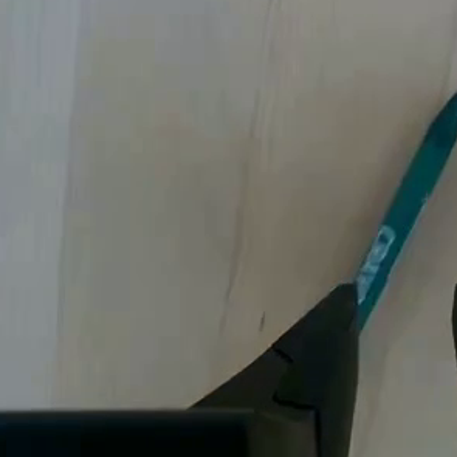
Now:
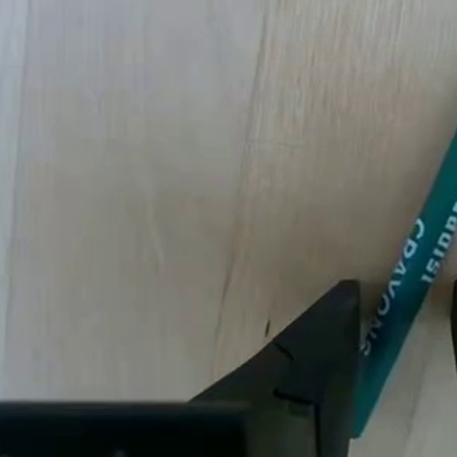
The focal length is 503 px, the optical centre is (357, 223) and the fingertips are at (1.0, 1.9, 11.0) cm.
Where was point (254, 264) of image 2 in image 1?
[251, 268]
